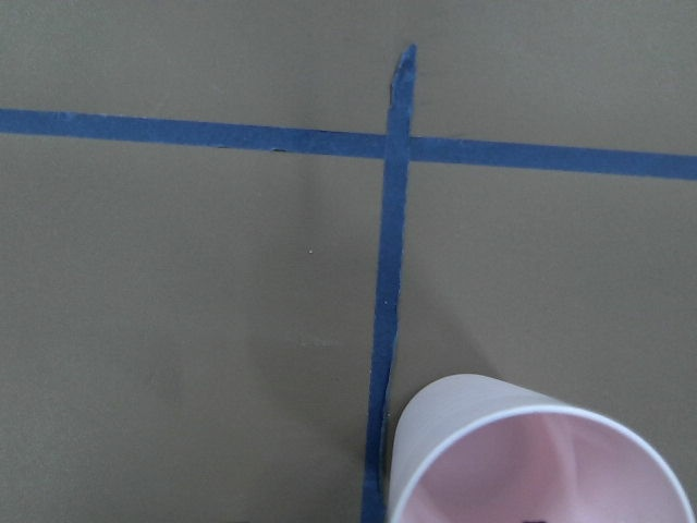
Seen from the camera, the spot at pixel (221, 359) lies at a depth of 20.6cm.
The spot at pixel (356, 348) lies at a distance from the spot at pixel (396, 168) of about 7.5cm.
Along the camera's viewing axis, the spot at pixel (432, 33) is 20.5cm out.
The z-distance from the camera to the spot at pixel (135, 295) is 20.6cm.
